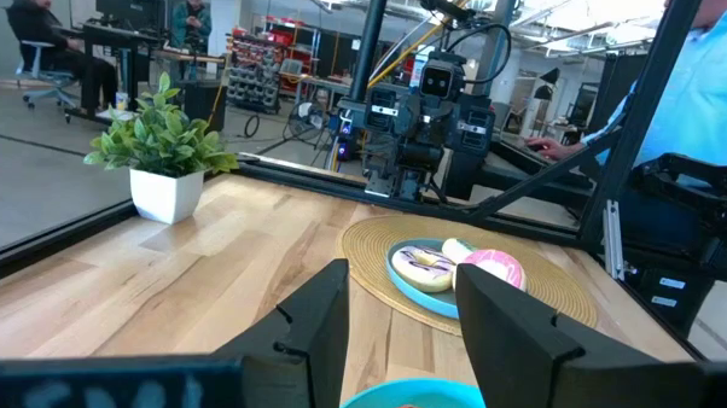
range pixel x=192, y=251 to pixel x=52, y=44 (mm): 4085
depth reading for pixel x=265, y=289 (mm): 411
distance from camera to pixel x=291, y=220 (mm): 574
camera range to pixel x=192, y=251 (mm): 453
